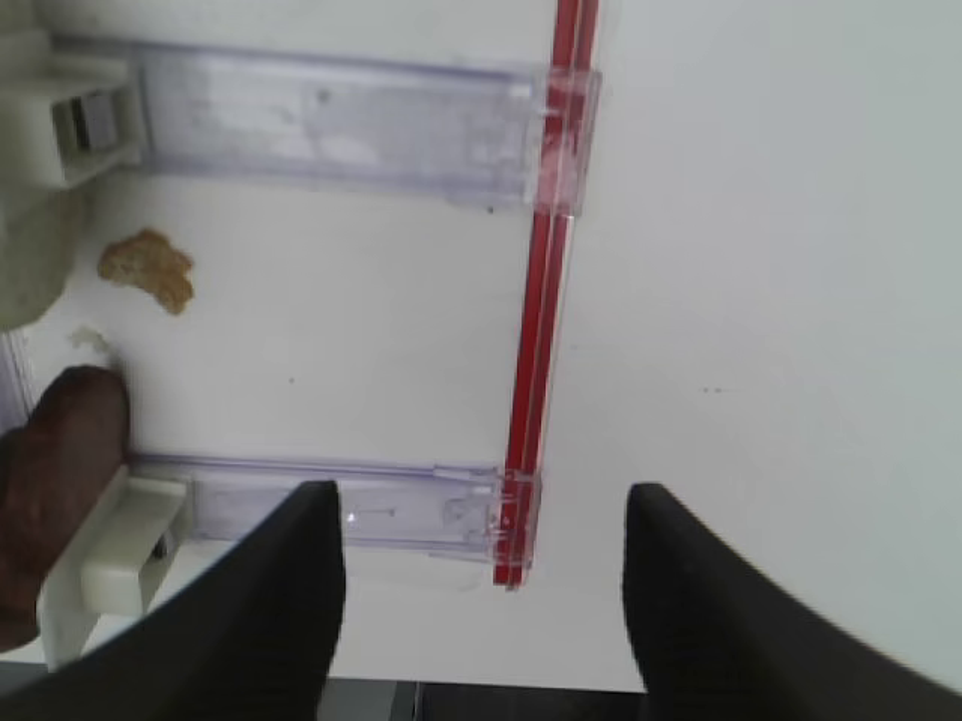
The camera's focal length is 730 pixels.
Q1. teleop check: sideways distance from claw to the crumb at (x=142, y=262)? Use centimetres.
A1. Left 9.7 cm.

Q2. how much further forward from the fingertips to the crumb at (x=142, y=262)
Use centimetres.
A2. 10.6 cm.

